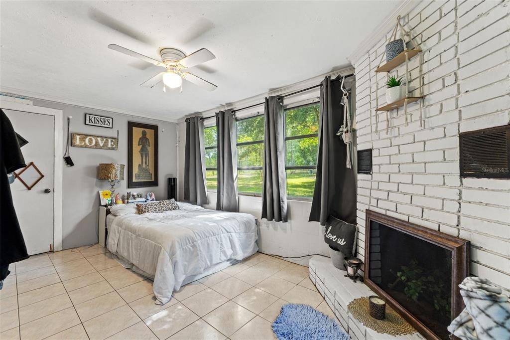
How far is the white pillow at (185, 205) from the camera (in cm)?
415.6
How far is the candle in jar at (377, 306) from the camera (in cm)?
151.2
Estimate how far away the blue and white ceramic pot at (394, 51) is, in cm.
159.1
